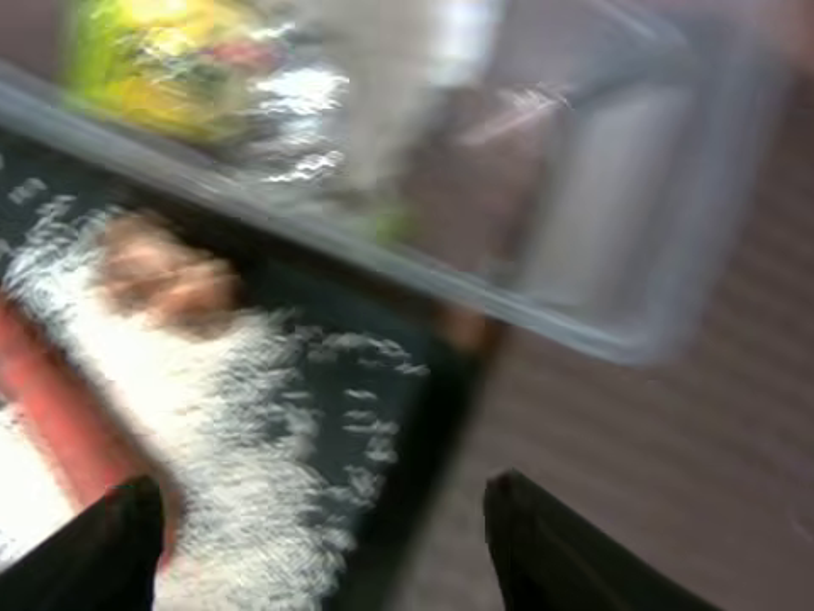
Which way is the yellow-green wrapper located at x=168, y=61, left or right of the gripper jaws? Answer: Left.
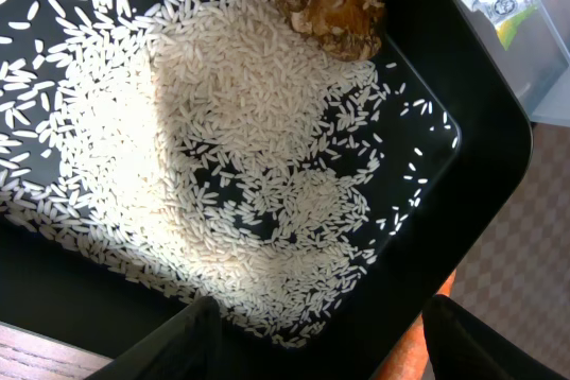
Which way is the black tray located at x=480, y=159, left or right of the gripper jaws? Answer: Right.
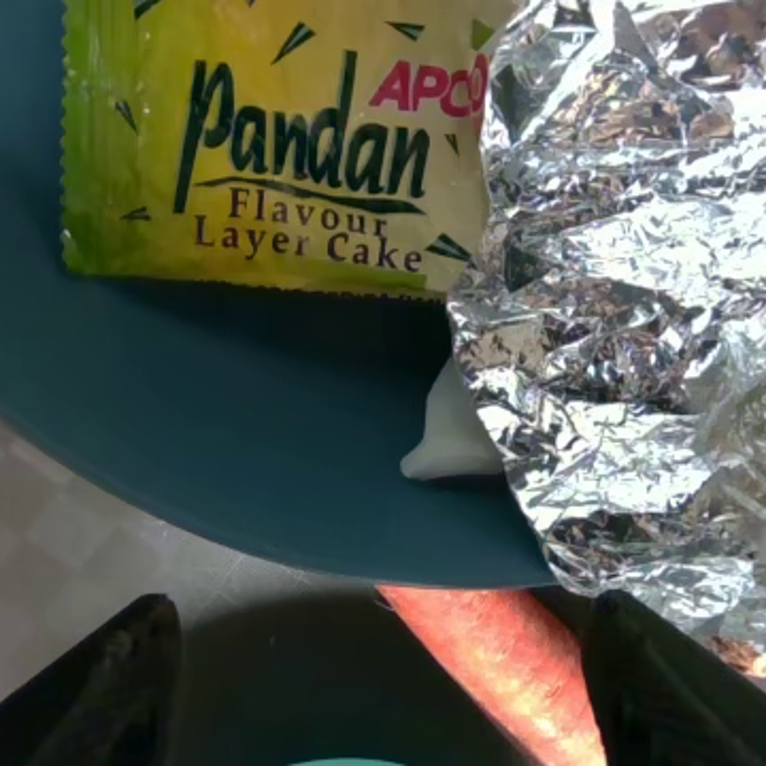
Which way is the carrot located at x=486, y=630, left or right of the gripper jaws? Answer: Right.
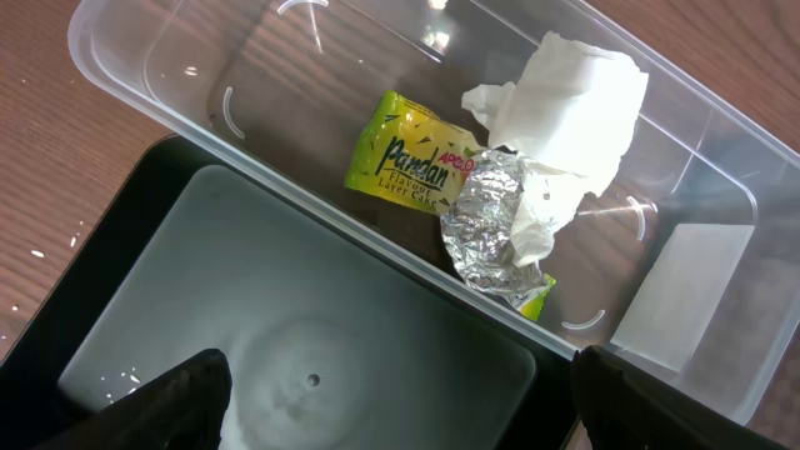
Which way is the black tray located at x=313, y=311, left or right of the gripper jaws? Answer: Left.
